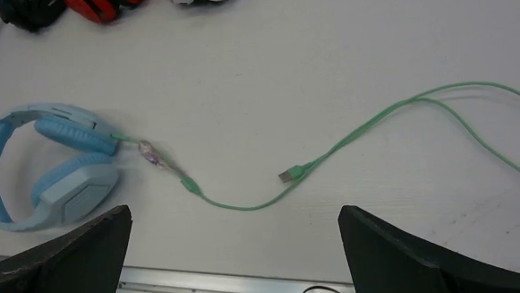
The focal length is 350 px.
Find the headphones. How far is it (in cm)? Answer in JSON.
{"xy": [73, 188], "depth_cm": 43.0}
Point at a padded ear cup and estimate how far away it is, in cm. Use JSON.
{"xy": [87, 159], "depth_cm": 45.1}
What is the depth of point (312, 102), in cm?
45.4
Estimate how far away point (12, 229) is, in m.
0.450
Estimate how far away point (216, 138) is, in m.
0.483
